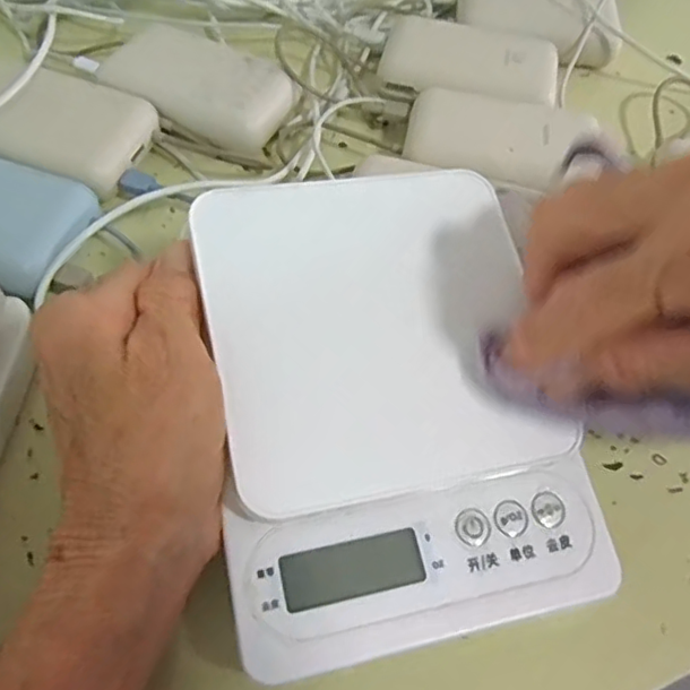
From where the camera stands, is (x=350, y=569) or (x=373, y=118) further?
(x=373, y=118)

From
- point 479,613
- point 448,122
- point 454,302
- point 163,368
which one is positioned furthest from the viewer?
point 448,122

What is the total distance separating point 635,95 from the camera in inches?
16.34

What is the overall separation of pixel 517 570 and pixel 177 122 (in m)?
0.28

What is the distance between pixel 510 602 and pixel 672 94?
340 mm

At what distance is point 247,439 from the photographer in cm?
21.4

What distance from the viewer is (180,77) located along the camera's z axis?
0.37 metres

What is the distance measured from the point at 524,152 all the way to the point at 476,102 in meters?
0.04

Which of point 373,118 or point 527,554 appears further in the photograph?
point 373,118

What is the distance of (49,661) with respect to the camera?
174 millimetres

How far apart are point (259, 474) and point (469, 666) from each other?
10.6cm

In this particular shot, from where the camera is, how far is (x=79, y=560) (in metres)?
0.18

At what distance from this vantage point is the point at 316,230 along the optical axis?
0.25 meters

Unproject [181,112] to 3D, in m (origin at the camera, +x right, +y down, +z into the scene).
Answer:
(-0.088, -0.125, 0.358)

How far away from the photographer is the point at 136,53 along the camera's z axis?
0.38m

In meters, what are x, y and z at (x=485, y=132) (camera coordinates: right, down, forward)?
(0.074, -0.112, 0.351)

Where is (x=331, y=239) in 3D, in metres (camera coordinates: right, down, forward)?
(-0.005, -0.040, 0.253)

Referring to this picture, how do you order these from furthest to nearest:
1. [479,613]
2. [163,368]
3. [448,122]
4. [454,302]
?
[448,122] > [454,302] > [479,613] > [163,368]

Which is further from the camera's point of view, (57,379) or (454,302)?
(454,302)

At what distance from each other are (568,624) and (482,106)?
261 millimetres

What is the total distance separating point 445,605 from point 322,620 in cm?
4.1

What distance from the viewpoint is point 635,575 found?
0.25m

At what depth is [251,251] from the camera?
24.3 centimetres
